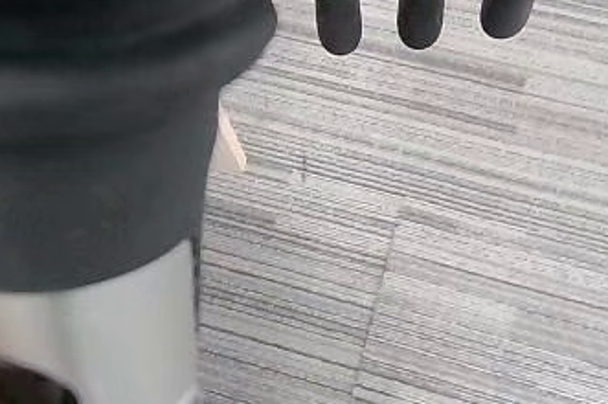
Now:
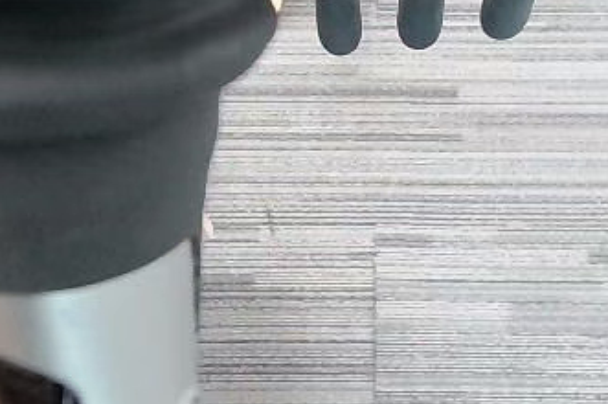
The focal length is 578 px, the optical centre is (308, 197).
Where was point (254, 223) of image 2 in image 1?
[288, 165]
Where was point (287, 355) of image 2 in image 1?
[288, 299]
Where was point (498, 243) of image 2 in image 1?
[525, 247]
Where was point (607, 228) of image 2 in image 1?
out of view
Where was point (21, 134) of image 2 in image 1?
on the gripper
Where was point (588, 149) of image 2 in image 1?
out of view
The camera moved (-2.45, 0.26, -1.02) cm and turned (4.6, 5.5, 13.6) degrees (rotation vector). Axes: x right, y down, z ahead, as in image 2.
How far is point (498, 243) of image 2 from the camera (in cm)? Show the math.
Match in image 1: (525, 247)
Lens distortion: small
Without the rotation = (525, 247) rotated by (-4.6, -5.5, -13.6) degrees = (476, 247)
Shift in x = 476 - 498 = -22 px
Pixels from centre = 476 - 308 = 168 px
Depth = (focal length * move right - pixels from centre * move ahead) / shift = (578 * (-2.45) - 168 * (-1.02)) / (-22) = (-1416.1 - (-171.36)) / (-22) = -1244.74 / (-22) = 56.6 cm
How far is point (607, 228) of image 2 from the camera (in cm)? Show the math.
Match in image 1: out of view, so can't triangulate
Estimated depth ≈ 56.5 cm
